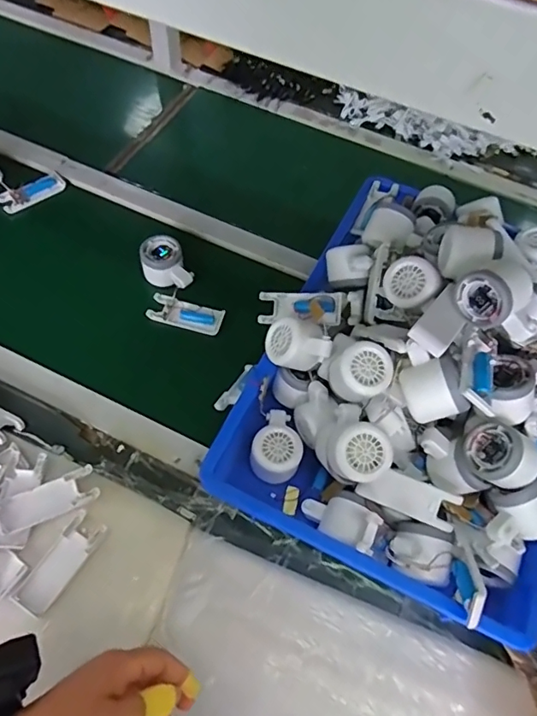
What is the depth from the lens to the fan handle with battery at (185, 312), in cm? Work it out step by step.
Opposite edges: (147, 310), (219, 331)
Physical size parallel to the image plane: about 10.6 cm
Size in pixels = sqrt((219 - 147)^2 + (331 - 310)^2) = 75 px
Focal length: about 500 px
Depth = focal length * physical size / size in pixels = 500 * 10.6 / 75 = 70.7 cm
